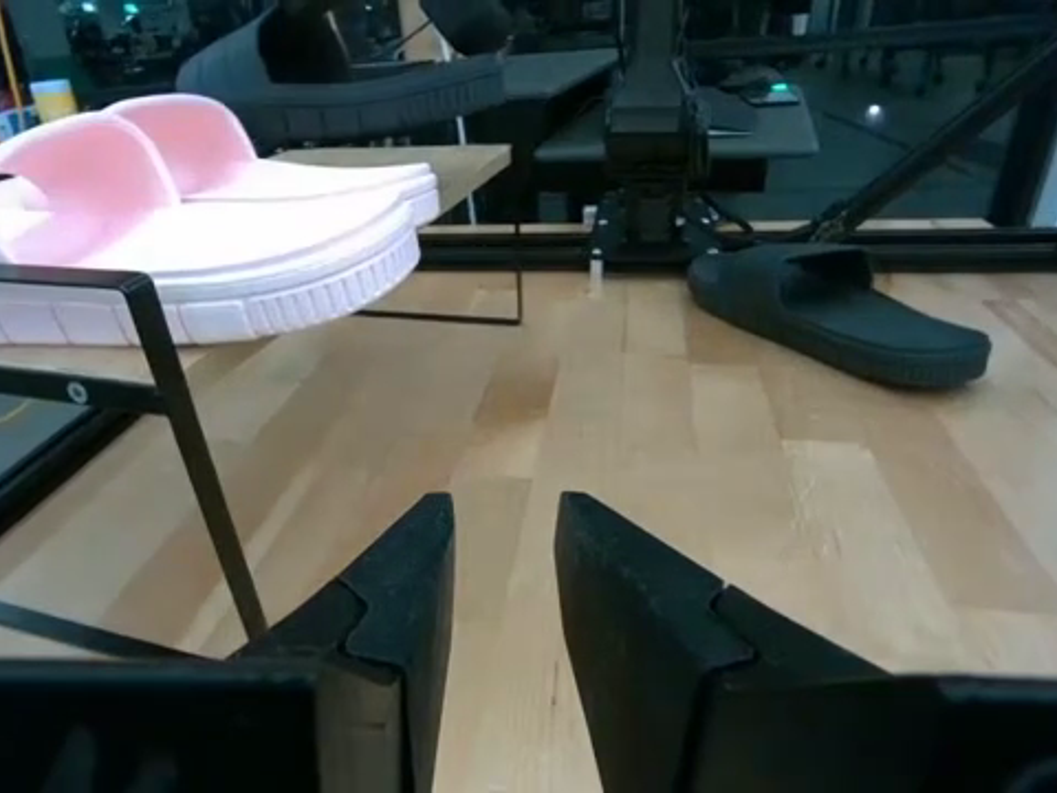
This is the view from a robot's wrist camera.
Input: For the pink slide at <267, 267> to have a larger x coordinate than the black slide at <785, 289>, which way must the x-axis increase across the image: right or left?
Output: Left.
Input: If something struck the black slide at <785, 289> on its left as seen in the photo, would the black slide at <785, 289> move toward the edge or the middle of the frame?
Output: The edge.
Input: Advising a photographer using on-camera flash on two matching objects: which risks being underexposed, the wide strap at <188, 124> or the pink slide at <267, 267>?
Output: The wide strap.
Input: With y measured upward from the image's bottom edge, which of the pink slide at <267, 267> or the wide strap at <188, 124> comes first when sorting by y ascending?
Output: The pink slide.
Input: After the wrist spins the camera 180 degrees about its viewing axis, where does the pink slide at <267, 267> appear, right or left?
Output: Right.
